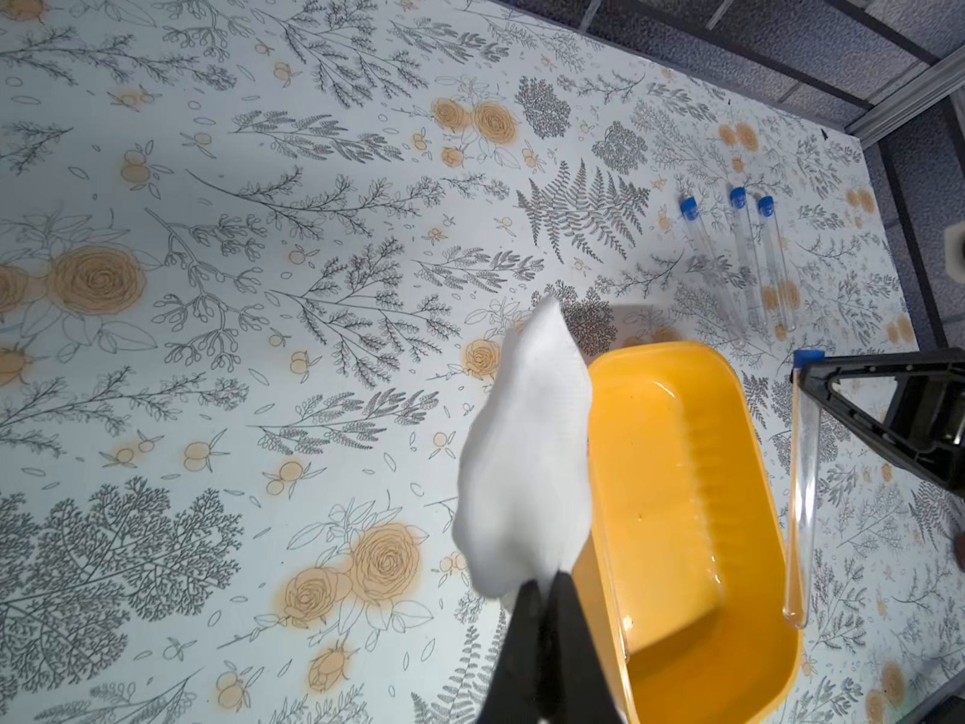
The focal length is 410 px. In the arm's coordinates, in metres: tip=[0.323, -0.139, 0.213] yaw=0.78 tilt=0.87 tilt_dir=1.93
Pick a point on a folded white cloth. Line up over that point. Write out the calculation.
Folded white cloth: pixel (522, 464)
Where the gripper would land: (410, 529)
Gap right in the image ≈ -0.007 m, after correcting for the viewing angle (in raw pixels, the point is right of the landing spot)
Gap up in the image ≈ 0.027 m
Image right, in the arm's axes = (cos(yaw), sin(yaw)) = (cos(0.78), sin(0.78)) = (0.711, 0.703)
Image up, in the arm's axes = (-sin(yaw), cos(yaw)) = (-0.703, 0.711)
Move = gap right × image right + gap up × image up = -0.007 × (0.711, 0.703) + 0.027 × (-0.703, 0.711) = (-0.024, 0.014) m
New position = tip + move = (0.323, -0.139) + (-0.024, 0.014) = (0.299, -0.125) m
Distance to move = √((-0.024)² + 0.014²) = 0.028 m
Lined up already (within 0.02 m)? 0.028 ≥ 0.02, so no
